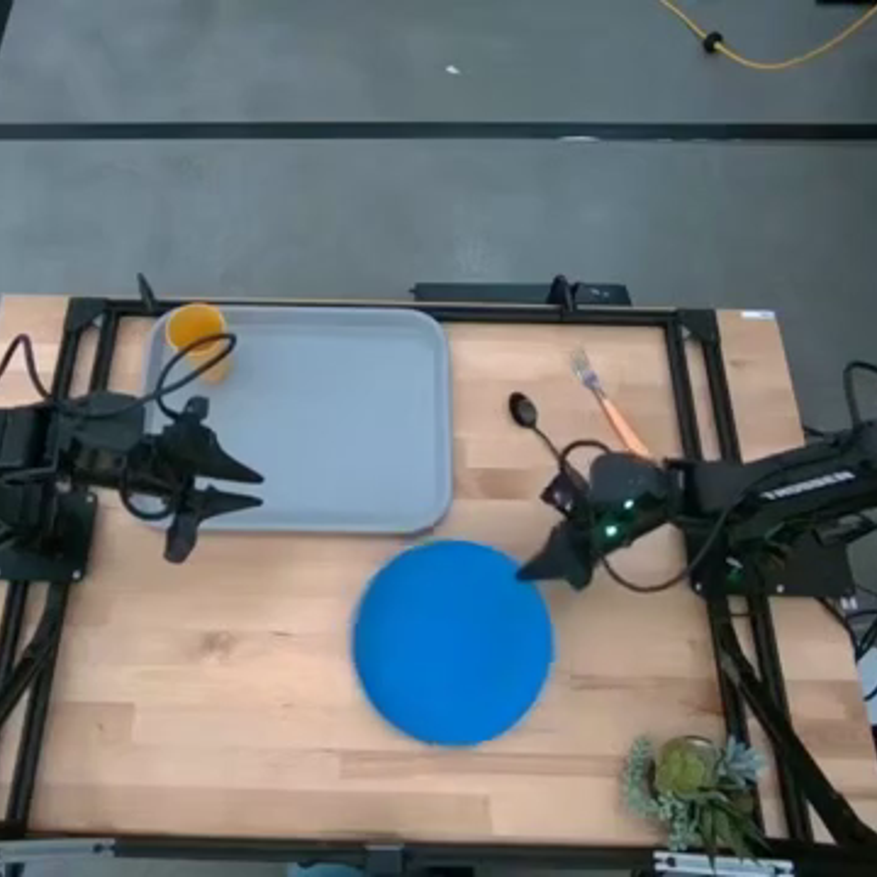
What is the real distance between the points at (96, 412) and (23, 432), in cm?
9.2
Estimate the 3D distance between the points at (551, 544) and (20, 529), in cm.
61.3
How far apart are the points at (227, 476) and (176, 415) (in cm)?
11.9
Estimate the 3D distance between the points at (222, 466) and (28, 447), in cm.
20.2
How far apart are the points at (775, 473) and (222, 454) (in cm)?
58.3
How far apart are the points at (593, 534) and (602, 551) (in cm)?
2.5
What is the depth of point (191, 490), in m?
0.807
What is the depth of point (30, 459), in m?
0.745
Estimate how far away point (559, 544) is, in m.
0.866
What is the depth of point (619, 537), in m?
0.909
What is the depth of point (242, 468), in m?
0.864
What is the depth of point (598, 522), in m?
0.917
